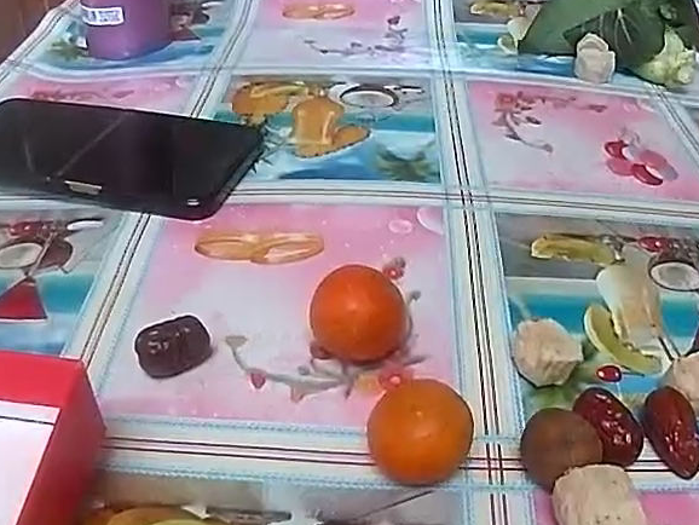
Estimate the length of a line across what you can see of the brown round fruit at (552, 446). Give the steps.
Physical size ~ 2.4 cm
Opposite edges: (521, 464), (591, 425)
Size in pixels = sqrt((591 - 521)**2 + (464 - 425)**2) = 80 px
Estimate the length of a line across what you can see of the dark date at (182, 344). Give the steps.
Physical size ~ 2.7 cm
Opposite edges: (136, 360), (210, 335)
Size in pixels = sqrt((210 - 136)**2 + (360 - 335)**2) = 78 px
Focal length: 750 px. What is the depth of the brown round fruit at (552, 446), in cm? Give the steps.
Distance = focal length * physical size / size in pixels = 750 * 2.4 / 80 = 22.5 cm
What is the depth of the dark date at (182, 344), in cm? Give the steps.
Distance = focal length * physical size / size in pixels = 750 * 2.7 / 78 = 26.0 cm
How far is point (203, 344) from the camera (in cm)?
26.1
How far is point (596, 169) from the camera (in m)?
0.36
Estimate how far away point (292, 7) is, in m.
0.53
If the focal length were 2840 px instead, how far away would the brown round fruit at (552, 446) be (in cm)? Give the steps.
Distance = focal length * physical size / size in pixels = 2840 * 2.4 / 80 = 85.2 cm
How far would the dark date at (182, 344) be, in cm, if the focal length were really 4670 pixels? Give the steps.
Distance = focal length * physical size / size in pixels = 4670 * 2.7 / 78 = 161.7 cm
